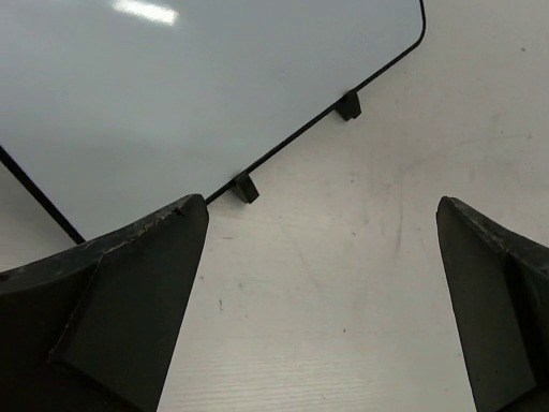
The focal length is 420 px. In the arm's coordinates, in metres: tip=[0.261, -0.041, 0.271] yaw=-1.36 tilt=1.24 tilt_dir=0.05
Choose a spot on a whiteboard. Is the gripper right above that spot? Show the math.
Whiteboard: at (179, 31)
Going straight down, the gripper lands at: (207, 259)
Error right in the image ≈ -0.051 m
Error up in the image ≈ 0.159 m
Image right, in the arm's axes = (cos(yaw), sin(yaw)) = (cos(-1.36), sin(-1.36)) = (0.209, -0.978)
Image up, in the arm's axes = (-sin(yaw), cos(yaw)) = (0.978, 0.209)
Move = error right × image right + error up × image up = -0.051 × (0.209, -0.978) + 0.159 × (0.978, 0.209) = (0.145, 0.083) m
New position = tip + move = (0.261, -0.041) + (0.145, 0.083) = (0.406, 0.042) m
Length of the move = √(0.145² + 0.083²) = 0.167 m
Lined up (within 0.02 m)? 0.167 ≥ 0.02, so no
